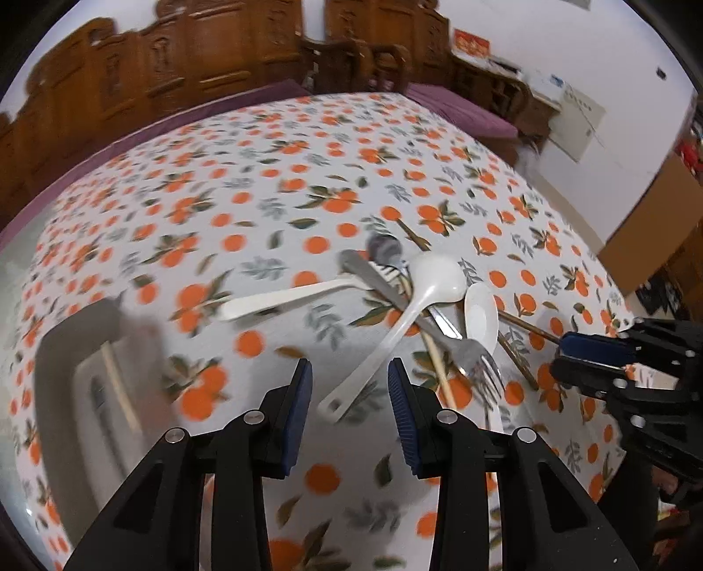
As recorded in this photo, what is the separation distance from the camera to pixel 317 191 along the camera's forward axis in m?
0.275

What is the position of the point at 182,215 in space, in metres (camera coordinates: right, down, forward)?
(-0.185, -0.091, 0.246)

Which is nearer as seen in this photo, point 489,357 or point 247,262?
point 489,357

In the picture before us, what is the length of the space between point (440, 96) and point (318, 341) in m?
1.198

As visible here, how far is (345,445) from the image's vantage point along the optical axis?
6.06 inches

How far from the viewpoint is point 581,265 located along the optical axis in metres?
0.272

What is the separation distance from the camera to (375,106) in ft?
1.501

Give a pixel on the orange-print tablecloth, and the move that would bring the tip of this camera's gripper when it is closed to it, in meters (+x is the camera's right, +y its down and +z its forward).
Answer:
(281,207), offset (-0.071, -0.129, 0.129)

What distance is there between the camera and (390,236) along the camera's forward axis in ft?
0.816

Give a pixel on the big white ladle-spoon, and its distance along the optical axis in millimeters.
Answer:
(433,275), 201 millimeters

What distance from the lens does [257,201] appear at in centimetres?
26.2

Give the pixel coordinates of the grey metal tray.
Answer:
(66, 422)

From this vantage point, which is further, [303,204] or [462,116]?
[462,116]

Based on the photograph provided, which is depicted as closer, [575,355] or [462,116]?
[575,355]

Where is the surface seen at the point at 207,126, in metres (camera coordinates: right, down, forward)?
(-0.266, -0.320, 0.375)

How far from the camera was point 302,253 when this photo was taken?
0.230m

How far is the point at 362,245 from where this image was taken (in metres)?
0.241

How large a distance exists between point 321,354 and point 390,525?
12.9cm

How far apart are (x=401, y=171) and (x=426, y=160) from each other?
6.0 centimetres

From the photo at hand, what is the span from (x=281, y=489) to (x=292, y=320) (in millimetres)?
121
